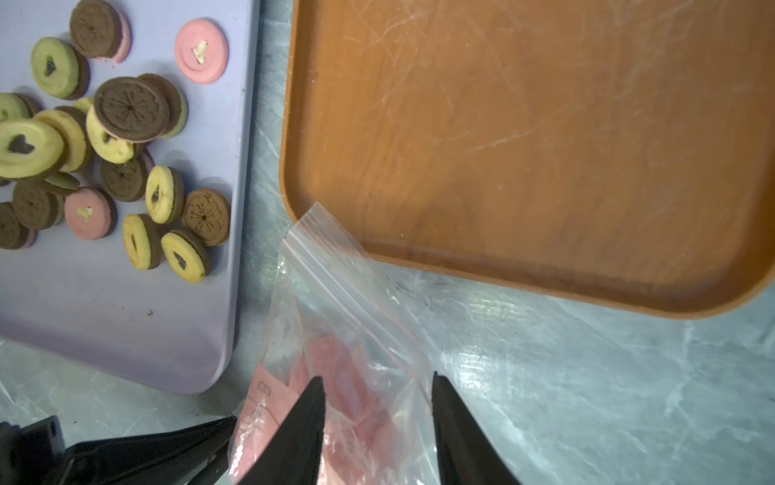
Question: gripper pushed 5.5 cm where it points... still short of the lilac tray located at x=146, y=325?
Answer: Yes.

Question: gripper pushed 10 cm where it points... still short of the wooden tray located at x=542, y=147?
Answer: No.

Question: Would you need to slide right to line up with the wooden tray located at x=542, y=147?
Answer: Yes.

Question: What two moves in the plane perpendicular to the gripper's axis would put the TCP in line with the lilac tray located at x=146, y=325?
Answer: Left by 15.8 cm, down by 4.5 cm.

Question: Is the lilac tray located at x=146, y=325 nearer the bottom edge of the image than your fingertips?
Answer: No.

